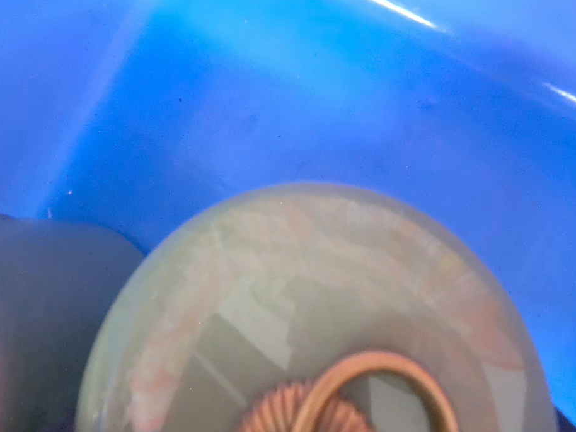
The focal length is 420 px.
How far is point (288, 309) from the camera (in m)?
0.07
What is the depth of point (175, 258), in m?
0.07
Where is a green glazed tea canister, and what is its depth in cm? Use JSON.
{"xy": [317, 395], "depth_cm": 5.9}
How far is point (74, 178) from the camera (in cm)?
17.4
